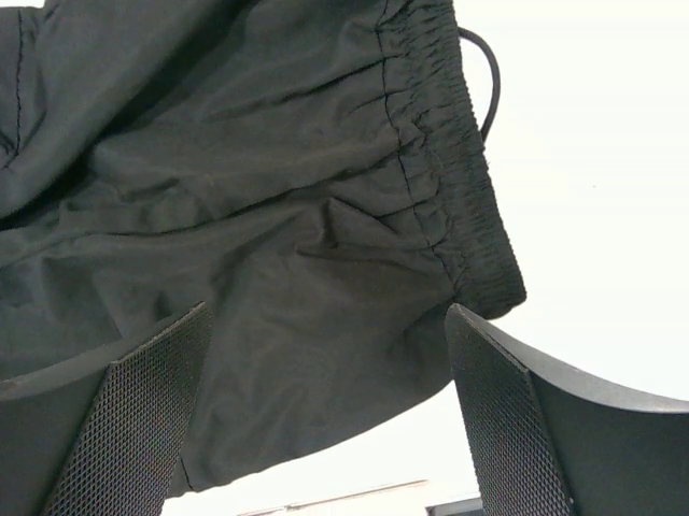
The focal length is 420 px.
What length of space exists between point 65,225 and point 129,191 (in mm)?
51

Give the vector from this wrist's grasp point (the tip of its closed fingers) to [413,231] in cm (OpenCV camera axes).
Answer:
(4.7, -3.6, 10.0)

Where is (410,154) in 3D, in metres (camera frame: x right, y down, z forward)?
(0.037, -0.062, 0.235)

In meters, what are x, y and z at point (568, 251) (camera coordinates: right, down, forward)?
(0.132, -0.008, 0.247)

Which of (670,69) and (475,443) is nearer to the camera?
(475,443)

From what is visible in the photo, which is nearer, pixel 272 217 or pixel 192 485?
pixel 272 217

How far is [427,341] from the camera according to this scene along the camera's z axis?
251 mm

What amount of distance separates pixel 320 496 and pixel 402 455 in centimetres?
8.5

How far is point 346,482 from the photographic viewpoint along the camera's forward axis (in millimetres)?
335

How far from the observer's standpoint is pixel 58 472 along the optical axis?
0.071 m

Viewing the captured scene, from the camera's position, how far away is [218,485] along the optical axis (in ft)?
1.123

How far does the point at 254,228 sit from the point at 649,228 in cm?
22.8

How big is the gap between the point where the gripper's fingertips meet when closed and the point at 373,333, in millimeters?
108

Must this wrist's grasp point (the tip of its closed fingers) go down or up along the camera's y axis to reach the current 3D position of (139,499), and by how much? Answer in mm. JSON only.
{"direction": "down", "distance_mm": 39}

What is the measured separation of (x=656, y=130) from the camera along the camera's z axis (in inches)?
8.69

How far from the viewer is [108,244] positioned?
275mm

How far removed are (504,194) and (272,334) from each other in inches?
6.94

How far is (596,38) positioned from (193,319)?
9.46 inches

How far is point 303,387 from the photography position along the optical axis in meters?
0.288

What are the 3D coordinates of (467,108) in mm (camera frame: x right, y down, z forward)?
(64, -82, 220)

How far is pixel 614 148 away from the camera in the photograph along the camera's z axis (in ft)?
0.748

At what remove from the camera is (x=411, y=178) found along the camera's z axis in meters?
0.242

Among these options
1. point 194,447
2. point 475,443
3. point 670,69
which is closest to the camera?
point 475,443

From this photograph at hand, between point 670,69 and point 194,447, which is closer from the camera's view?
point 670,69

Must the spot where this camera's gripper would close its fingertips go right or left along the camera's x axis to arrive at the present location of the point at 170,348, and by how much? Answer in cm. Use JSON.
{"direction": "left", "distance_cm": 4.2}

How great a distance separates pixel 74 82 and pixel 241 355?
0.214 meters

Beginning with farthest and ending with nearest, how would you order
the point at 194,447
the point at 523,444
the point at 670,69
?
the point at 194,447 → the point at 670,69 → the point at 523,444
